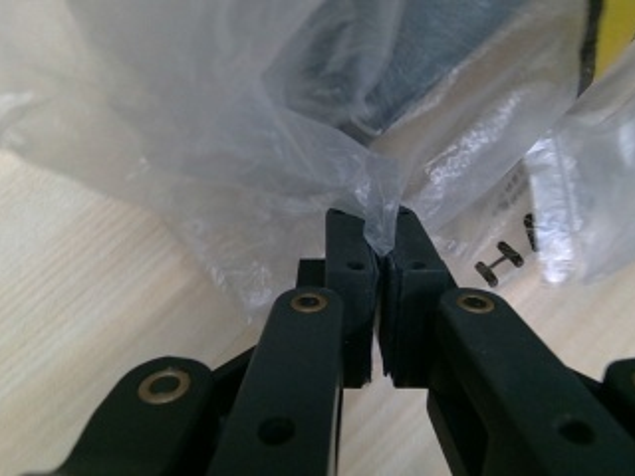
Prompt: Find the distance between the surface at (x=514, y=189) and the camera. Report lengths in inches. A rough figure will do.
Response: 5 inches

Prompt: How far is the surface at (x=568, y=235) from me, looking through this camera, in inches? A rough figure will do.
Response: 5 inches

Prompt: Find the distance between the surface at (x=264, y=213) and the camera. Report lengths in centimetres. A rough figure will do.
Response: 12 centimetres

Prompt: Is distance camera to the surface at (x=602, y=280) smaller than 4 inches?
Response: no

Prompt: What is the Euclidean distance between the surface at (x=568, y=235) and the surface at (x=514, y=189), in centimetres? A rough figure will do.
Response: 2 centimetres

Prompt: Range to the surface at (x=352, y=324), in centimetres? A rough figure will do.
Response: 8 centimetres

